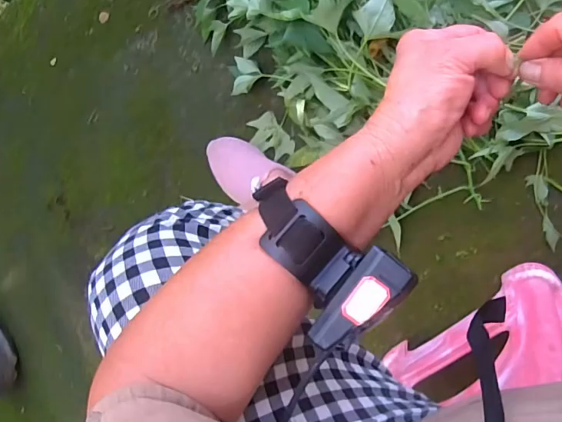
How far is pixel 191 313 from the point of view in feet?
0.86

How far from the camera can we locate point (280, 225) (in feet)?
0.89

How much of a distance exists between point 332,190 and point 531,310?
1.419 feet

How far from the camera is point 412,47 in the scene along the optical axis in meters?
0.28

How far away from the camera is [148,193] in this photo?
0.95 metres

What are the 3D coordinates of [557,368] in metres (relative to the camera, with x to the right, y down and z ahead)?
(0.296, 0.170, 0.430)

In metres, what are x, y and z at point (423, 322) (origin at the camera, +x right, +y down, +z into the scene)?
(0.235, 0.185, 0.744)

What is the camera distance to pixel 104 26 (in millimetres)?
956

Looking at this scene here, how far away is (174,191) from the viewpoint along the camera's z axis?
3.017 feet

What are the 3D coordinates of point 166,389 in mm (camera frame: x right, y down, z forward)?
(-71, 96, 255)

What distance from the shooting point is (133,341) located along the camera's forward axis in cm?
27.0

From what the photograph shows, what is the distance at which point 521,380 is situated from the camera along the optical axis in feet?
1.45

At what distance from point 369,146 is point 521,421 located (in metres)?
0.20

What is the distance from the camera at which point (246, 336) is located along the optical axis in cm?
26.5
